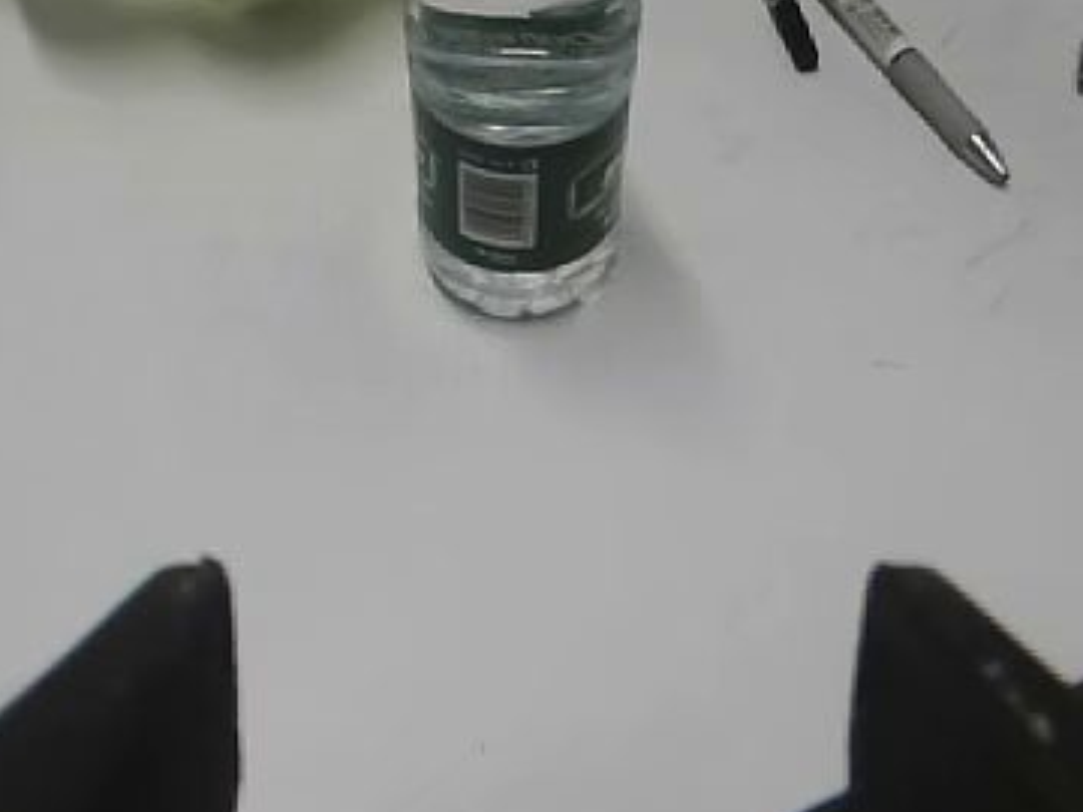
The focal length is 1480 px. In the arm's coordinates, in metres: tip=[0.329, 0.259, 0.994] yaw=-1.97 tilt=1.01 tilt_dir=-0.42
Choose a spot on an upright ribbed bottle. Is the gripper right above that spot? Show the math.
Upright ribbed bottle: at (518, 58)
Going straight down, the gripper lands: below the image
Gap right in the image ≈ 0.002 m
Gap up in the image ≈ 0.205 m
Image right, in the arm's axes = (cos(yaw), sin(yaw)) = (cos(-1.97), sin(-1.97)) = (-0.389, -0.921)
Image up, in the arm's axes = (-sin(yaw), cos(yaw)) = (0.921, -0.389)
Move = gap right × image right + gap up × image up = 0.002 × (-0.389, -0.921) + 0.205 × (0.921, -0.389) = (0.188, -0.082) m
Target = tip + move = (0.329, 0.259) + (0.188, -0.082) = (0.517, 0.177) m
Distance to move = √(0.188² + (-0.082)²) = 0.205 m
Lined up (within 0.02 m)? 0.205 ≥ 0.02, so no
